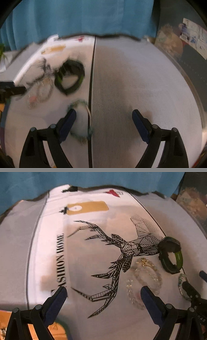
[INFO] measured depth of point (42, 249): 0.157 metres.
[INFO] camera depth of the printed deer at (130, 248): 0.171 metres.
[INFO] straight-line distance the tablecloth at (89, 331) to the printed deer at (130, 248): 0.158 metres.
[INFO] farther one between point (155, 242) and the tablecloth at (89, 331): Point (155, 242).
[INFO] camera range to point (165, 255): 0.146 metres.
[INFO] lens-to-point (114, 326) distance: 0.104 metres.
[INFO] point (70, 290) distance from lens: 0.127 metres.
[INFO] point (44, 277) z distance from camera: 0.131 metres.
